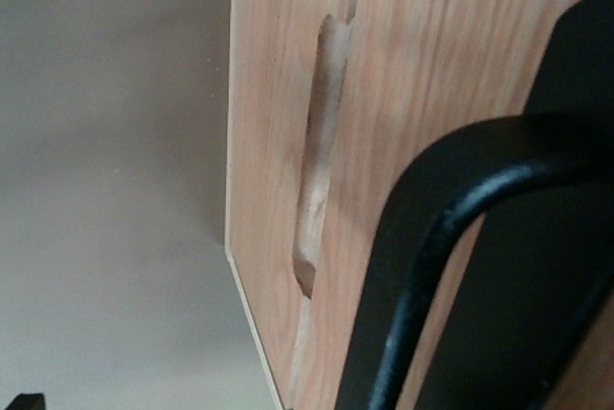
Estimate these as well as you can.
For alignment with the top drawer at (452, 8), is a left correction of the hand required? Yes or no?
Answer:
no
